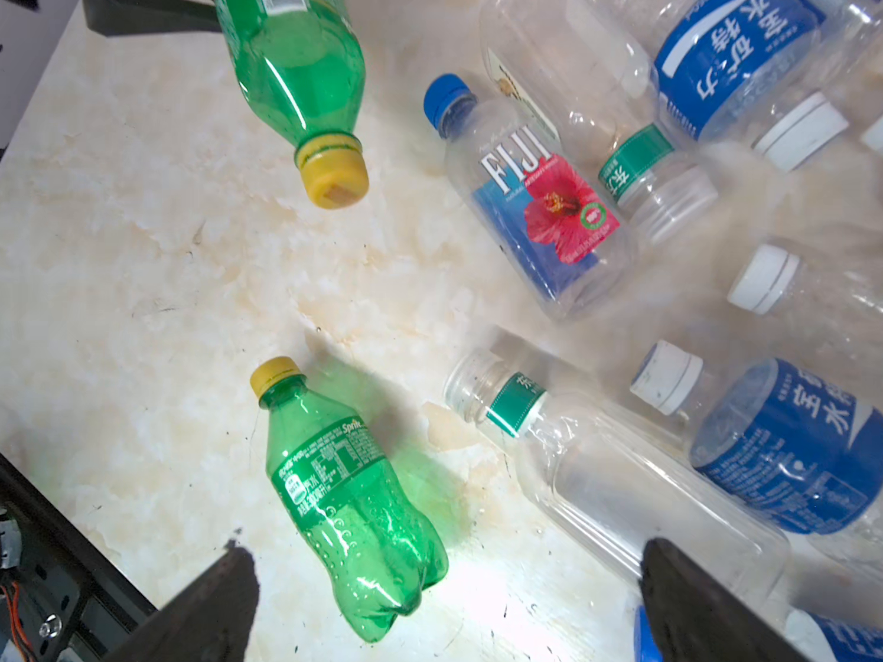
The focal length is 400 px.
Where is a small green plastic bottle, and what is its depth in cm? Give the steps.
Pixel: (375, 542)
Endpoints: (274, 359), (411, 613)
Size in the image = sqrt((411 - 274)**2 + (613 - 359)**2) = 289 px
True size ~ 15.8 cm
Depth = focal length * true size / size in the image = 400 * 15.8 / 289 = 21.9 cm
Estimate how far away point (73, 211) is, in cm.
37.9
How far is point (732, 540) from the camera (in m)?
0.160
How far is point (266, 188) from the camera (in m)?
0.324
